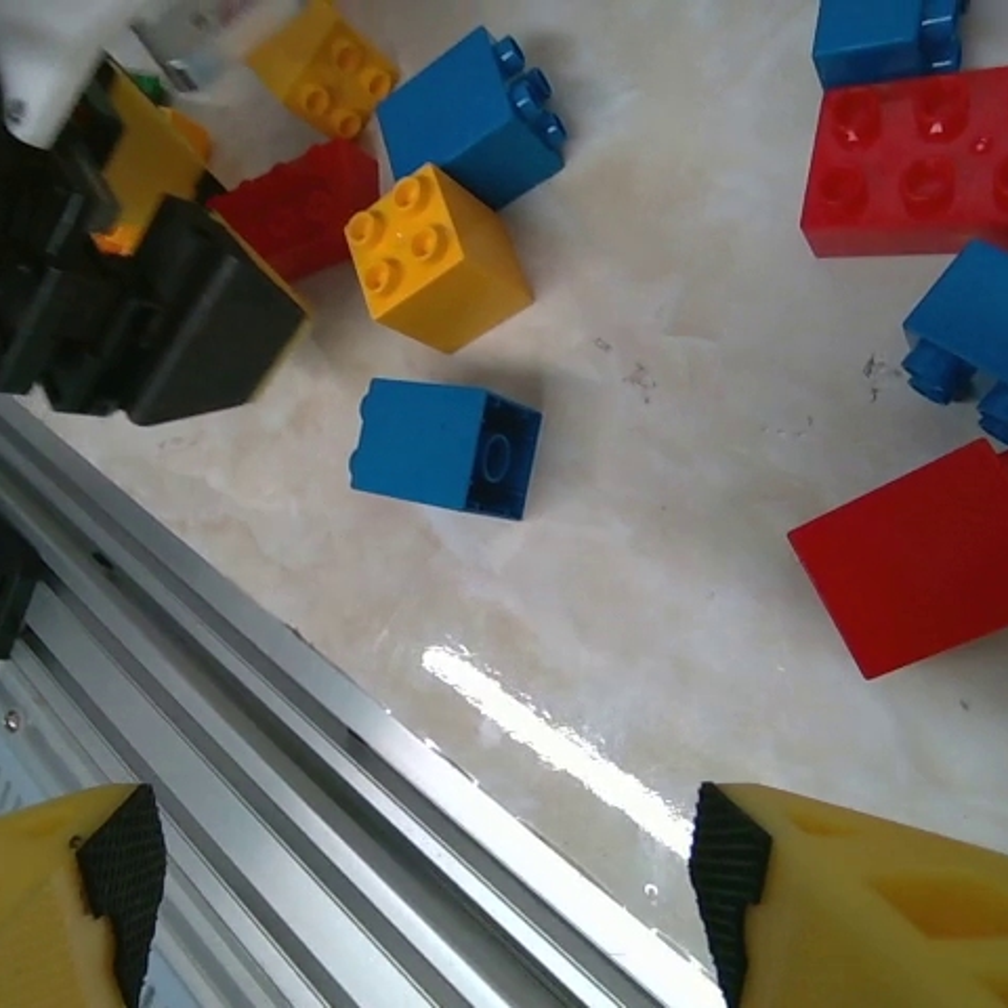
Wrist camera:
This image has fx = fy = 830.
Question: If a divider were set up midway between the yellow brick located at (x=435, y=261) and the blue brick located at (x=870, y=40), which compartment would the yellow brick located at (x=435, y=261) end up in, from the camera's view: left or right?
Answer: left

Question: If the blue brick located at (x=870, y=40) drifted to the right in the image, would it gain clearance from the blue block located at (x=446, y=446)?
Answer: yes

